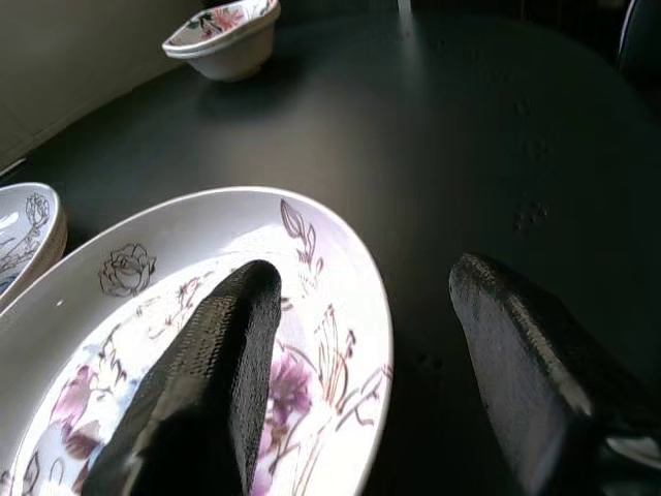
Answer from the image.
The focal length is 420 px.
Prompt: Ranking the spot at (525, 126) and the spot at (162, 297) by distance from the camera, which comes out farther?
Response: The spot at (525, 126).

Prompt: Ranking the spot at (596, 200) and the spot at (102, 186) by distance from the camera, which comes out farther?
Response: The spot at (102, 186).

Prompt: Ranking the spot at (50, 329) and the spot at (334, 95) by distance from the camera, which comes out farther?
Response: The spot at (334, 95).

